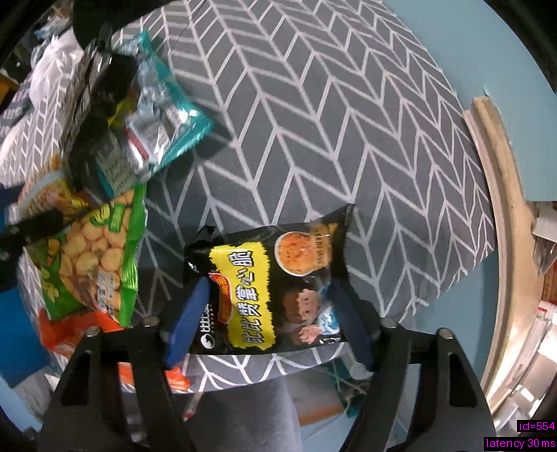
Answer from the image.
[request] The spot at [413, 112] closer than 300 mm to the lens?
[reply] yes
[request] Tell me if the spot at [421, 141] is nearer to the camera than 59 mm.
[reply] no
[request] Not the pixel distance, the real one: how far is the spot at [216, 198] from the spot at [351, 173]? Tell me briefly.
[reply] Roughly 75 mm.
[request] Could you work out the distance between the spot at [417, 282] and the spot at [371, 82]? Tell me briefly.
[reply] I get 136 mm.
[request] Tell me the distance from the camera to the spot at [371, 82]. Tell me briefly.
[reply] Its depth is about 108 mm.
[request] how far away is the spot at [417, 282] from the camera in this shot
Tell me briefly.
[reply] Close to 114 mm.
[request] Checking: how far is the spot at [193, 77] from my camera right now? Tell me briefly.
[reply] It's 107 mm away.
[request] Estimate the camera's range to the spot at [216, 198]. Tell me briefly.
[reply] 111 mm or so.
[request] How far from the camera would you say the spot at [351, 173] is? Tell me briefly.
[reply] Around 111 mm.
